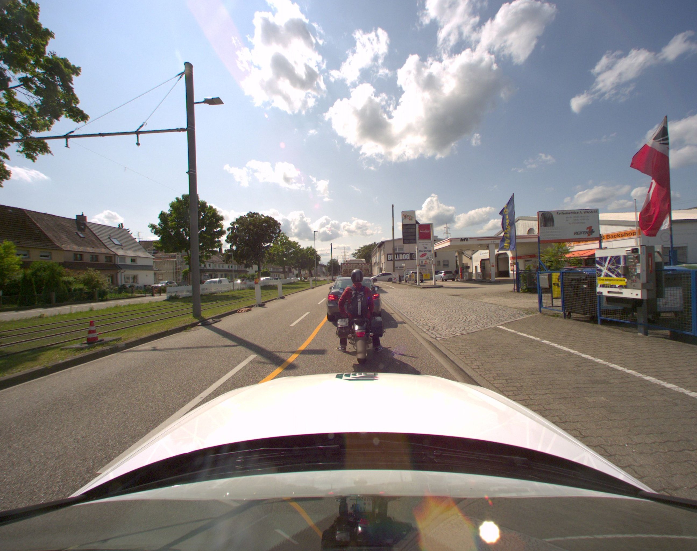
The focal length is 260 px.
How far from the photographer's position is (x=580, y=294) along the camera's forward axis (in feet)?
22.1

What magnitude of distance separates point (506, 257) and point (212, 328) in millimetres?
44669

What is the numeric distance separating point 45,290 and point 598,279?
1450 inches

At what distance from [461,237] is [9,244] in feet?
135

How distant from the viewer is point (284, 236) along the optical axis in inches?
2401

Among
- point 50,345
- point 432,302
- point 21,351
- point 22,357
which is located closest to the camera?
point 22,357

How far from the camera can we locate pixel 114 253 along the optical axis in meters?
36.5

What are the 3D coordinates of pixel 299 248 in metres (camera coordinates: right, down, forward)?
(-12.25, -5.81, 59.75)

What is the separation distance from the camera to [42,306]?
19.4 m

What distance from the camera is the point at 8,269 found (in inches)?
828

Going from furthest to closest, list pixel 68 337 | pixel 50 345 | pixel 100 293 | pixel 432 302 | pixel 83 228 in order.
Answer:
pixel 83 228 > pixel 100 293 > pixel 432 302 > pixel 68 337 > pixel 50 345

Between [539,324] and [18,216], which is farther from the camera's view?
[18,216]

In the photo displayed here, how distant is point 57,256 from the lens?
29.3 m

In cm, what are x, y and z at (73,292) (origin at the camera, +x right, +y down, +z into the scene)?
(-2406, 154, 2240)

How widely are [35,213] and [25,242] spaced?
6433 mm

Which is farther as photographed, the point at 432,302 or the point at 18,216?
the point at 18,216

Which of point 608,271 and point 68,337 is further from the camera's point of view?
point 68,337

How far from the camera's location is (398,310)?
10752mm

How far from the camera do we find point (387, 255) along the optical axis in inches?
1958

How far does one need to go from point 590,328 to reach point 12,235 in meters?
45.4

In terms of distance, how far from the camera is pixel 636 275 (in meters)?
5.09

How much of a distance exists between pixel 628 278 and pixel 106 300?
34396 mm

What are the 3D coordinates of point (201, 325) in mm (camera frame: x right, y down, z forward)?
(-5350, 1778, 9202)
